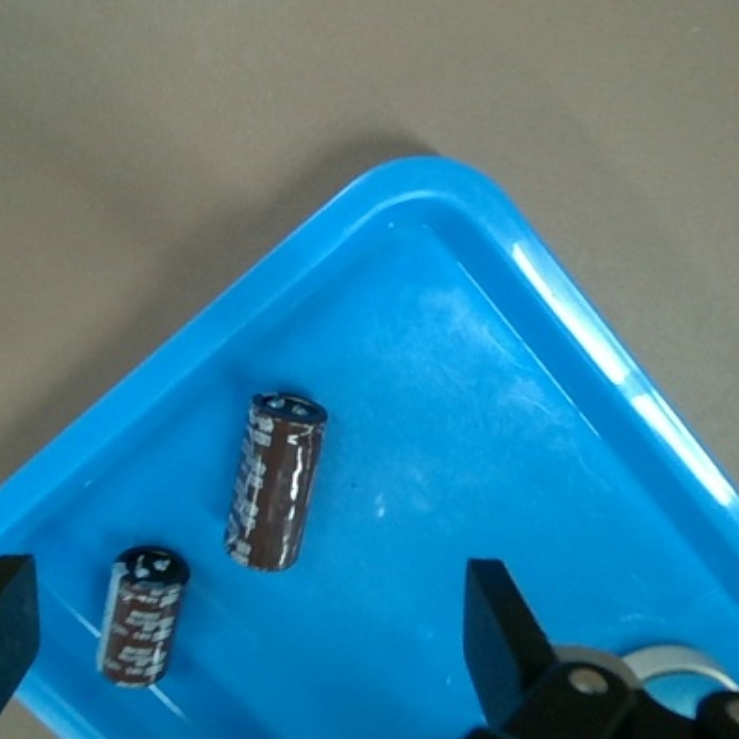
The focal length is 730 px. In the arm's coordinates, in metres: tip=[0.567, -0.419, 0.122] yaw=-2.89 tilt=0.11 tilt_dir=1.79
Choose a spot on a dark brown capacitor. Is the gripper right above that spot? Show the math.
Dark brown capacitor: pixel (284, 432)
Where the gripper would land: (268, 445)
Error right in the image ≈ 0.006 m
Error up in the image ≈ 0.005 m
Image right, in the arm's axes = (cos(yaw), sin(yaw)) = (cos(-2.89), sin(-2.89)) = (-0.969, -0.249)
Image up, in the arm's axes = (-sin(yaw), cos(yaw)) = (0.249, -0.969)
Move = error right × image right + error up × image up = 0.006 × (-0.969, -0.249) + 0.005 × (0.249, -0.969) = (-0.005, -0.006) m
Target = tip + move = (0.567, -0.419) + (-0.005, -0.006) = (0.562, -0.425) m
Length of the move = √((-0.005)² + (-0.006)²) = 0.008 m
Lined up (within 0.02 m)? 0.008 < 0.02, so yes
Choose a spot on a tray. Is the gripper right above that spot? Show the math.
Tray: pixel (501, 432)
Where the gripper would land: (268, 445)
Error right in the image ≈ 0.091 m
Error up in the image ≈ -0.008 m
Image right, in the arm's axes = (cos(yaw), sin(yaw)) = (cos(-2.89), sin(-2.89)) = (-0.969, -0.249)
Image up, in the arm's axes = (-sin(yaw), cos(yaw)) = (0.249, -0.969)
Move = error right × image right + error up × image up = 0.091 × (-0.969, -0.249) + (-0.008) × (0.249, -0.969) = (-0.090, -0.015) m
Target = tip + move = (0.567, -0.419) + (-0.090, -0.015) = (0.477, -0.434) m
Length of the move = √((-0.090)² + (-0.015)²) = 0.091 m
Lined up (within 0.02 m)? 0.091 ≥ 0.02, so no
